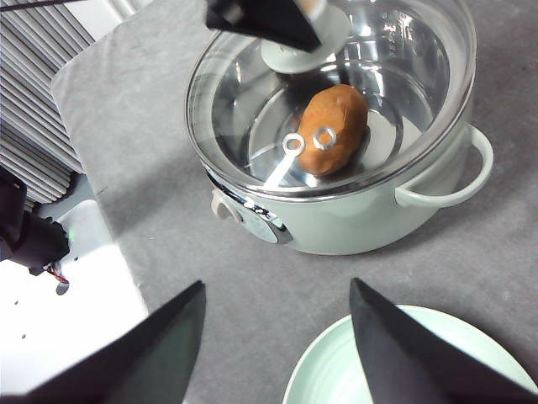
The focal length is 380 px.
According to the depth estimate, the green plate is 0.33 meters from the camera.
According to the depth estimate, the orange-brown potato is 0.34 meters from the camera.
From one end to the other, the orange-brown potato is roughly 0.09 meters.
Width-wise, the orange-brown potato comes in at 0.06 meters.
